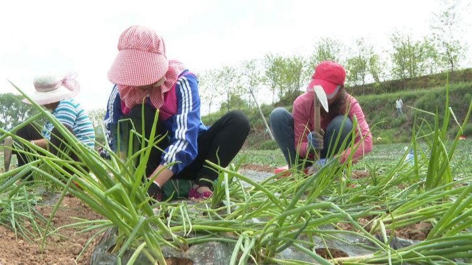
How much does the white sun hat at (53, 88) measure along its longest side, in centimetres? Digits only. 39
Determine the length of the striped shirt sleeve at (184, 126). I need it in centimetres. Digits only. 50
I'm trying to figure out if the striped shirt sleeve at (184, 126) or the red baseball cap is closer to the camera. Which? striped shirt sleeve
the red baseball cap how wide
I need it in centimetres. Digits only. 19
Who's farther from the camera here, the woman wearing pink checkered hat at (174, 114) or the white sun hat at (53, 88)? white sun hat
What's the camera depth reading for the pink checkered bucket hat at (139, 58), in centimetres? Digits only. 278
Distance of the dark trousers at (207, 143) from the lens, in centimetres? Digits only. 333
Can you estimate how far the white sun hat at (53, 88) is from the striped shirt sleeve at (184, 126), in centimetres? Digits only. 141
